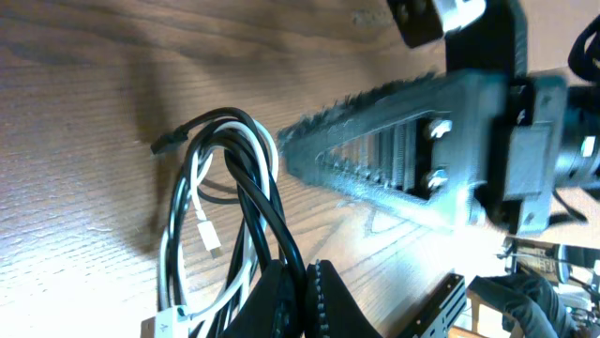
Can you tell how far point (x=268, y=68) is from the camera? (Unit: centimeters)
28.0 centimeters
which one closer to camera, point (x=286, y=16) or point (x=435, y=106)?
point (x=435, y=106)
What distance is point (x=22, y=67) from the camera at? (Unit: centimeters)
17.1 centimeters
